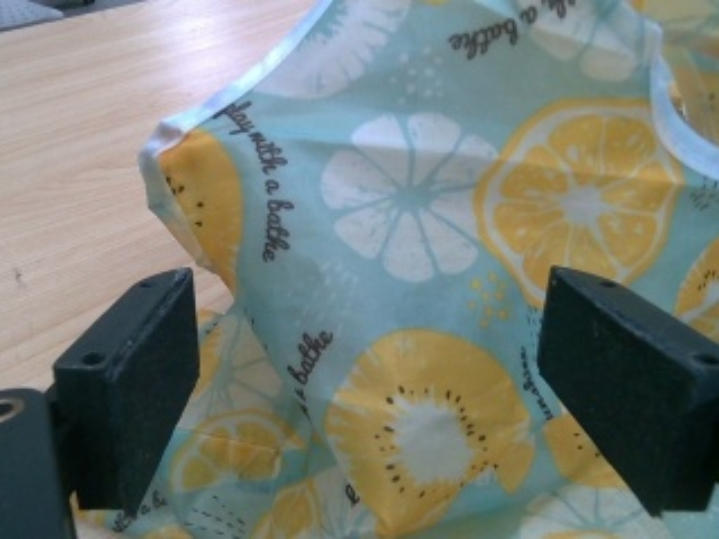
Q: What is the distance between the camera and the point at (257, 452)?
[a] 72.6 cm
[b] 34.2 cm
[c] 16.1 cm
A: c
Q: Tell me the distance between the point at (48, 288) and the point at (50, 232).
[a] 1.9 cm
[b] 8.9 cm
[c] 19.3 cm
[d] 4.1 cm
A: d
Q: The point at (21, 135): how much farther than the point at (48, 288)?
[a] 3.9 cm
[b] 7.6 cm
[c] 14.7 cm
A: b
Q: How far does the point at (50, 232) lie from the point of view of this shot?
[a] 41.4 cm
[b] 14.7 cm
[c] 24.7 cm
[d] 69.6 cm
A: c
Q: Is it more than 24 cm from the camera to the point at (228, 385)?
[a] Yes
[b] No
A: b
